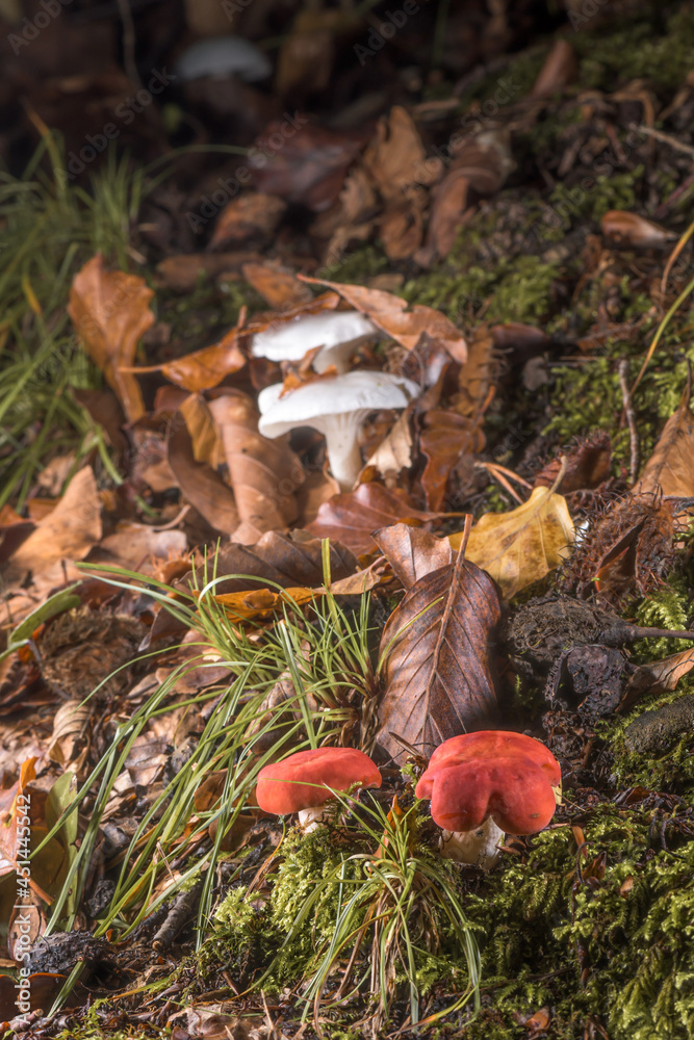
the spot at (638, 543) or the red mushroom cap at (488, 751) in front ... red mushroom cap at (488, 751)
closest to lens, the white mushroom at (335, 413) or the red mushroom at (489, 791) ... red mushroom
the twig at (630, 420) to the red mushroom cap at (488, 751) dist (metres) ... 0.180
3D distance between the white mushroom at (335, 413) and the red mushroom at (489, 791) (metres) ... 0.199
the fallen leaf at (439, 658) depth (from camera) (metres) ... 0.308
